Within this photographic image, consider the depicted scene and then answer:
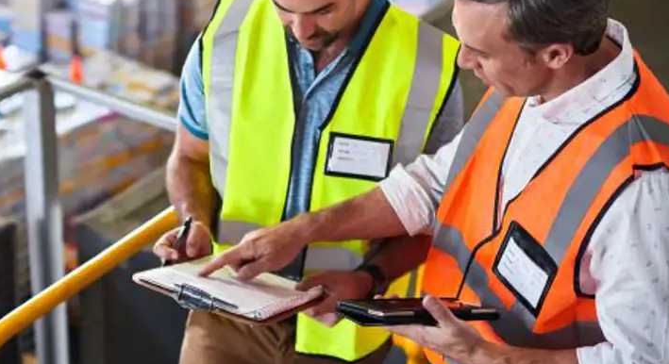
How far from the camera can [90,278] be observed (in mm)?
2630

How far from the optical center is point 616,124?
1.92 m

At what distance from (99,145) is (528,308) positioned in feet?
12.4

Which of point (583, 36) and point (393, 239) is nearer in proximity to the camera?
point (583, 36)

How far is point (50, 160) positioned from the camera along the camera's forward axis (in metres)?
3.74

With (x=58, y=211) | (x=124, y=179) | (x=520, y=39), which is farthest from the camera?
(x=124, y=179)

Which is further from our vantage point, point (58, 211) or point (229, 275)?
point (58, 211)

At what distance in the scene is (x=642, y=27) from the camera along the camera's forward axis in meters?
6.33

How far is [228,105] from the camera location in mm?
2535

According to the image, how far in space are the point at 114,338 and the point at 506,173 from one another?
2.55 m

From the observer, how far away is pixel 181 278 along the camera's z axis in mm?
2332

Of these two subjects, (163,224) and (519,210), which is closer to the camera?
(519,210)

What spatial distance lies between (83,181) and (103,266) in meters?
2.93

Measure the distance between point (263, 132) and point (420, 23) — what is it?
412 millimetres

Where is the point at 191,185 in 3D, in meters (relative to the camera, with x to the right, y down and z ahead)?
(-0.34, 0.01, 2.69)

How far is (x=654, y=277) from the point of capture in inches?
72.5

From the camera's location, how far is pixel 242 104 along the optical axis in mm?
2497

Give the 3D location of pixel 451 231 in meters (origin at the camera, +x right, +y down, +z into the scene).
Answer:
(0.23, 0.10, 2.28)

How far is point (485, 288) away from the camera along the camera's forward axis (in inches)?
86.0

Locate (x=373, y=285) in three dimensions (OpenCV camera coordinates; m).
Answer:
(0.08, 0.22, 2.50)

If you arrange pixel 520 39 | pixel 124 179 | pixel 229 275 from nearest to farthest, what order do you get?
pixel 520 39 < pixel 229 275 < pixel 124 179

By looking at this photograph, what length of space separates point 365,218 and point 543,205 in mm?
514

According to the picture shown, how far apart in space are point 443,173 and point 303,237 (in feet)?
1.04
